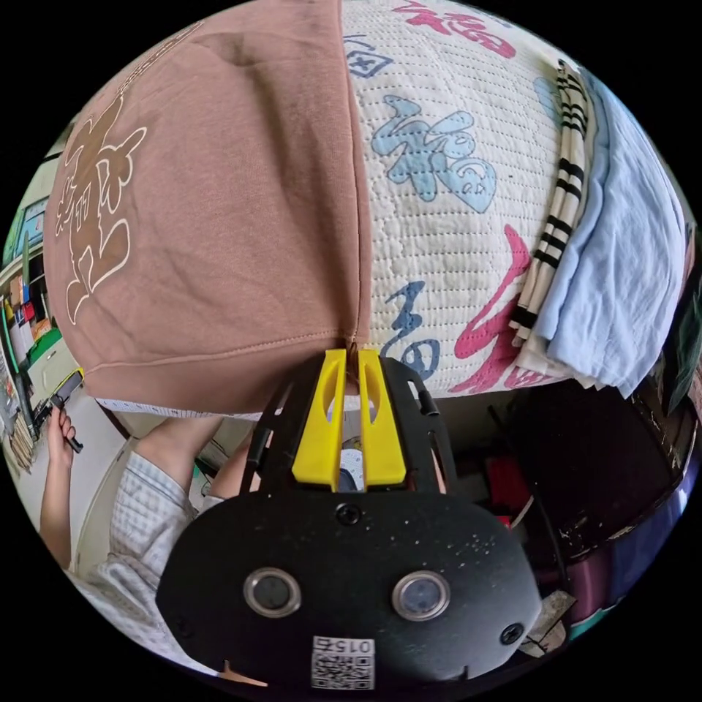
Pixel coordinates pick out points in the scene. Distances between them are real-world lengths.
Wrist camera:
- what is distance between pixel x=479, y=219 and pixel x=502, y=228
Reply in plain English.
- The direct distance between pixel x=479, y=219 and pixel x=502, y=228 works out to 1.1 inches.
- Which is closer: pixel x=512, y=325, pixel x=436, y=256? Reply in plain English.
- Pixel x=512, y=325 and pixel x=436, y=256 differ in depth, and the closer of them is pixel x=436, y=256.
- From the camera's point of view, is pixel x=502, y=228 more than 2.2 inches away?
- yep
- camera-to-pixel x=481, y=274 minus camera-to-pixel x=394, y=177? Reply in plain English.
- The distance from the camera to pixel x=481, y=274 minus the distance to pixel x=394, y=177 comes out to 1.4 inches.
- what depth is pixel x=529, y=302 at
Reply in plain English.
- The camera sees pixel x=529, y=302 at a depth of 6.3 inches.
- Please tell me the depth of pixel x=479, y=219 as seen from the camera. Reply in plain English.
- The z-distance from the camera to pixel x=479, y=219 is 5.0 inches.
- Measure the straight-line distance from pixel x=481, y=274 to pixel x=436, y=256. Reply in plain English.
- As the crow flies, pixel x=481, y=274 to pixel x=436, y=256 is 1.8 inches.
